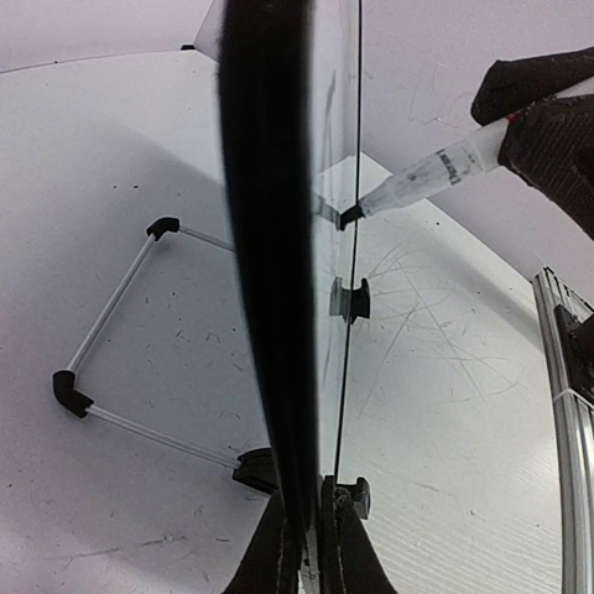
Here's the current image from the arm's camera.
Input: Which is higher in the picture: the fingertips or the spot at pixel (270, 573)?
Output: In the picture, the fingertips appear higher than the spot at pixel (270, 573).
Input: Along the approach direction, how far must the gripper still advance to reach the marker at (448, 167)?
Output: Along where the gripper points, the separation between its tips and the marker at (448, 167) is 2.9 cm.
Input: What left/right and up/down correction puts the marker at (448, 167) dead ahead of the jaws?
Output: For a straight-on approach to the marker at (448, 167), shift the end effector 3.0 cm to the right and 7.4 cm up.
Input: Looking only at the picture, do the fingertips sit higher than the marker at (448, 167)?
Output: No.
